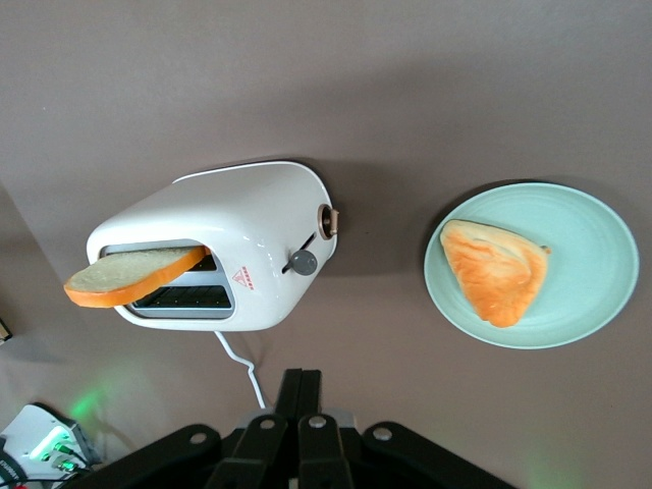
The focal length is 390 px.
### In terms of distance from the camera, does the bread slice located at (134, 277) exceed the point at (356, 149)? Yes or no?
no

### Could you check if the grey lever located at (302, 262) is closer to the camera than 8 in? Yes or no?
no

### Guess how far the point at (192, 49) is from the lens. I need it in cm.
43 cm

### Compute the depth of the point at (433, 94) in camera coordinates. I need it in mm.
373 mm

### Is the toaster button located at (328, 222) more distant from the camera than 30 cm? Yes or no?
yes

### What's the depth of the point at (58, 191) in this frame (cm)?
60 cm

